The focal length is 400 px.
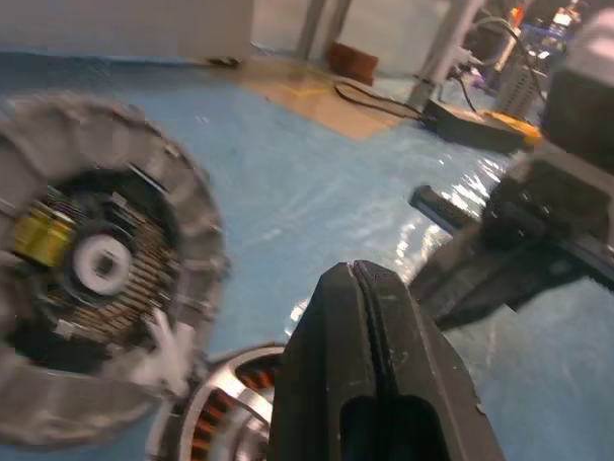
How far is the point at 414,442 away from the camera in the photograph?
0.060 m

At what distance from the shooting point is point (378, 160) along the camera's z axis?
51.2 centimetres

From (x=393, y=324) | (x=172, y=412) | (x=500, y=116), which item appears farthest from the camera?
(x=500, y=116)

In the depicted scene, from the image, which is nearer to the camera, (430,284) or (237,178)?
(430,284)

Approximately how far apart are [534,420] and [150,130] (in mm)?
230

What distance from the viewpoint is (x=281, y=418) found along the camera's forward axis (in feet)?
0.202

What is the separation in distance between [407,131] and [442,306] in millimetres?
618

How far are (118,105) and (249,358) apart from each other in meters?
0.092

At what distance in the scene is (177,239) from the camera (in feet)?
0.419

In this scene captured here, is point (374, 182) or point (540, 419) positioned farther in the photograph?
point (374, 182)

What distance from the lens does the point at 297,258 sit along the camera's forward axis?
26.6 cm

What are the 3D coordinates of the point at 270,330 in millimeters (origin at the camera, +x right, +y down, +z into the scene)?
(-19, 52, 204)

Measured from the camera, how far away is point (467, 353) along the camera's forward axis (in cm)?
23.7

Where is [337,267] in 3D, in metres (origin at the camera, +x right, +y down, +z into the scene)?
(0.007, 0.009, 0.089)

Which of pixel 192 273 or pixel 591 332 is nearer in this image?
pixel 192 273

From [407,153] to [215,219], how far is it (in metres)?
0.495

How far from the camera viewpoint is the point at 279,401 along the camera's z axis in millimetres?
65

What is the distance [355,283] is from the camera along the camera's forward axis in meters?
0.080

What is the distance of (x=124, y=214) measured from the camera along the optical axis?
0.377 feet

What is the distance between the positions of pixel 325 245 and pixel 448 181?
0.304 meters

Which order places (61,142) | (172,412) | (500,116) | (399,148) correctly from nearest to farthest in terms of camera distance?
(61,142) < (172,412) < (399,148) < (500,116)

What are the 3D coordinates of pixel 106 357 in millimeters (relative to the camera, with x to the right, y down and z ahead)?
(-55, 35, 108)

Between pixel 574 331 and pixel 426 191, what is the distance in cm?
19.3
